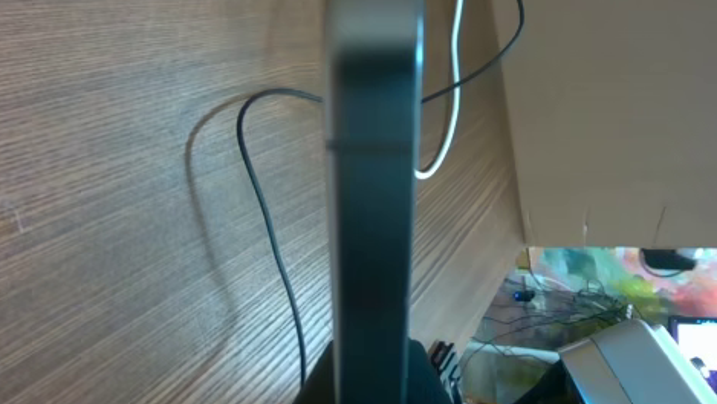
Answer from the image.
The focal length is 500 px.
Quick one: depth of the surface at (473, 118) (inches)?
around 28.9 in
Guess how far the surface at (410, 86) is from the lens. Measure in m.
around 0.046 m
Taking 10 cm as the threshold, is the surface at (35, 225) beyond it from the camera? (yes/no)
yes
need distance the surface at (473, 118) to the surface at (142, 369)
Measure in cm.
around 57.0 cm
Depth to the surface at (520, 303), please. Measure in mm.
around 2537 mm
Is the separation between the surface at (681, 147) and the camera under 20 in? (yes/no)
no
